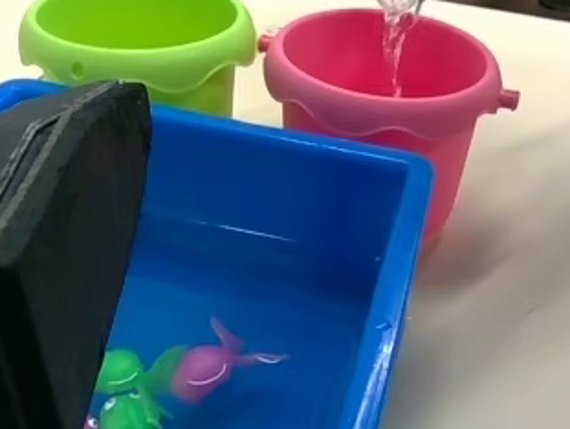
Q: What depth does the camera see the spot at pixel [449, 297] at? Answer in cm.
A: Maybe 34.4 cm.
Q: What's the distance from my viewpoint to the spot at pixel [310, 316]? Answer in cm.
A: Close to 31.3 cm.
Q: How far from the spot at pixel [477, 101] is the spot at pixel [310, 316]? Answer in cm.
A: About 12.0 cm.
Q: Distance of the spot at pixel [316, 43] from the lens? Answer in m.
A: About 0.378 m from the camera.
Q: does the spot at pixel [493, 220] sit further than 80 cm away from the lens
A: No.
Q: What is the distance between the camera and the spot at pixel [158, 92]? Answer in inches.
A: Maybe 13.3 in.
